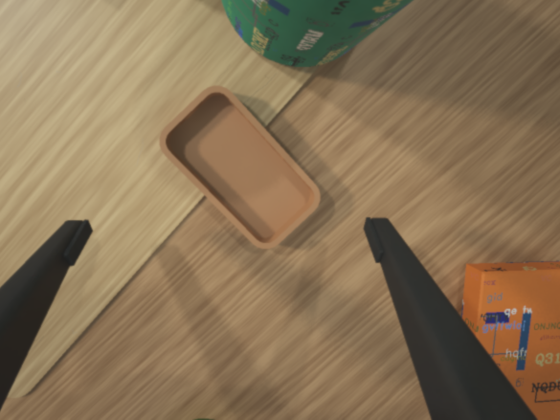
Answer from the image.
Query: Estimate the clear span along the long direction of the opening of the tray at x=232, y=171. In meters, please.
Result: 0.061
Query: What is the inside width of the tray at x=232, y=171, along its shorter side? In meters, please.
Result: 0.031
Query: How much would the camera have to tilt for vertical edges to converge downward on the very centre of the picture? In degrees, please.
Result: 14
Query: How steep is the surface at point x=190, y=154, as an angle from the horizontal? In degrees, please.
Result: 0
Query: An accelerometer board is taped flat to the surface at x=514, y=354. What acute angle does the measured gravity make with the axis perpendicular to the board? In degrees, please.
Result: 0
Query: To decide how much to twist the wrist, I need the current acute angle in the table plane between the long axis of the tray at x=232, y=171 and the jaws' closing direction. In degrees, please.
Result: 47
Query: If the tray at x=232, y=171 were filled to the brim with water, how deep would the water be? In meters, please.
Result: 0.008
